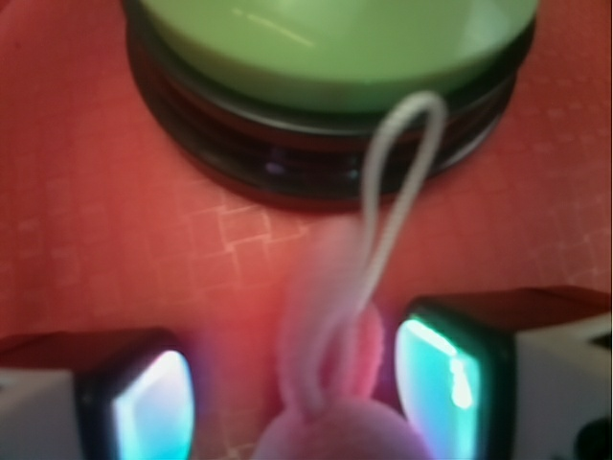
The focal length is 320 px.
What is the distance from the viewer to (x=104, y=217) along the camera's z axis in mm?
69

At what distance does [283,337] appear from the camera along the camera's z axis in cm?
6.5

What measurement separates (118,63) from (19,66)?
0.030 meters

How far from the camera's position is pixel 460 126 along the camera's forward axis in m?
0.057

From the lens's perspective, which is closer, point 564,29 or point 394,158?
point 394,158

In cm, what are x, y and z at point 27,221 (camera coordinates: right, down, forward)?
(-6.1, -0.3, 6.9)

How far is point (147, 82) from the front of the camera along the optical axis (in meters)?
0.060

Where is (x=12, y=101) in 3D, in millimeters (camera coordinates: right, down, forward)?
(-72, -35, 74)

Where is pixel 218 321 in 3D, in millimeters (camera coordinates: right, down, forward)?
(-15, 18, 66)

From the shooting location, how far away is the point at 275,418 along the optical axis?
0.062 m

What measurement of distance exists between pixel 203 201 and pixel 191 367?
35 mm

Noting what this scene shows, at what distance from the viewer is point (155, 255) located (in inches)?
2.67

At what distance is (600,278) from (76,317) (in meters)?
0.120

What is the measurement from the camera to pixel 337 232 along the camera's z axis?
0.224 ft

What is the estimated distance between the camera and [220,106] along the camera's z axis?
47mm

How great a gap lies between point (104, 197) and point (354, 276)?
58 millimetres

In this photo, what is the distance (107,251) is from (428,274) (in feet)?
0.229

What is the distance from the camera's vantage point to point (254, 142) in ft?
0.177
